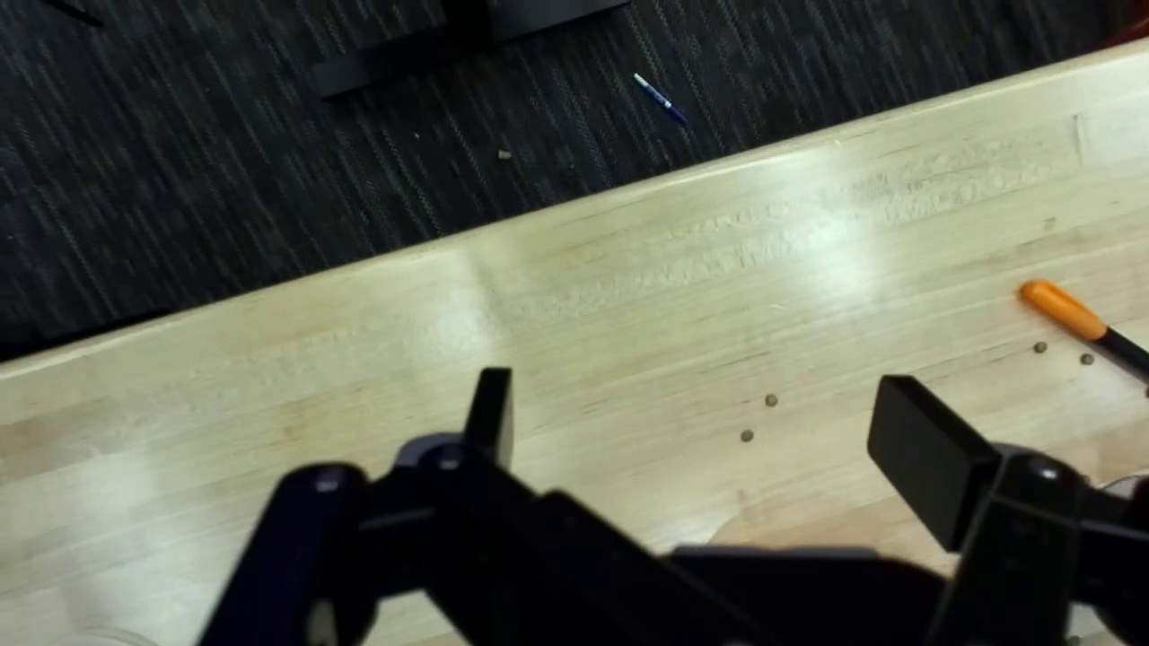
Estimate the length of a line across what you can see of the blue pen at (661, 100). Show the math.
Actual size ≈ 13.8 cm
Opposite edges: (634, 74), (687, 124)
Size in the image = sqrt((687 - 634)^2 + (124 - 74)^2) = 73 px
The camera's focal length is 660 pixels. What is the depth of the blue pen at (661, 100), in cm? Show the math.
Depth = focal length * actual size / size in the image = 660 * 13.8 / 73 = 124.8 cm
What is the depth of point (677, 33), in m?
1.249
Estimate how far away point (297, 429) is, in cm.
30.8
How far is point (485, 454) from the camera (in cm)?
11.8
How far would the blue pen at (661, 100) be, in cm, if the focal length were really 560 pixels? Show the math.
Depth = focal length * actual size / size in the image = 560 * 13.8 / 73 = 105.9 cm
